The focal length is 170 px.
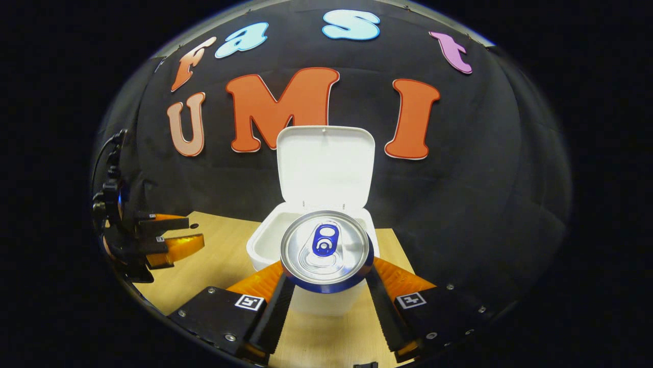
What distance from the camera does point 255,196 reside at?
0.585m

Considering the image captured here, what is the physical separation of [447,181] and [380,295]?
0.601m

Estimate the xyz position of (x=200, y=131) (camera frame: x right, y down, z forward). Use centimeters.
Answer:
(-45.1, -22.9, 42.3)

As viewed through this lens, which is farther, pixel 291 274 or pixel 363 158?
pixel 363 158

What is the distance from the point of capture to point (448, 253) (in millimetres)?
494

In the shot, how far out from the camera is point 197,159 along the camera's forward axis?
1.619 feet

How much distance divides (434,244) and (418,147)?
45.2 cm

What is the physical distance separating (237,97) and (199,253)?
1.985 ft

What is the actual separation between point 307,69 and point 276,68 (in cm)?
9.0

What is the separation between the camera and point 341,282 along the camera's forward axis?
0.289 ft

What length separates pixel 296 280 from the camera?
9.2 cm

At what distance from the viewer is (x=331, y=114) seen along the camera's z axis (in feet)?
1.340

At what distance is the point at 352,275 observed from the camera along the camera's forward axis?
0.090 meters

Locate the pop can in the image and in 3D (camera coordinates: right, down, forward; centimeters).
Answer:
[325, 249], at (-0.1, 4.5, 10.1)

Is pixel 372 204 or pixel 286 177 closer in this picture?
pixel 286 177

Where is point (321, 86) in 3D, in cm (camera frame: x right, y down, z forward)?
(-1.5, -30.8, 35.9)

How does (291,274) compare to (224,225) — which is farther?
(224,225)

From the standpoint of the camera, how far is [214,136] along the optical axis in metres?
0.441
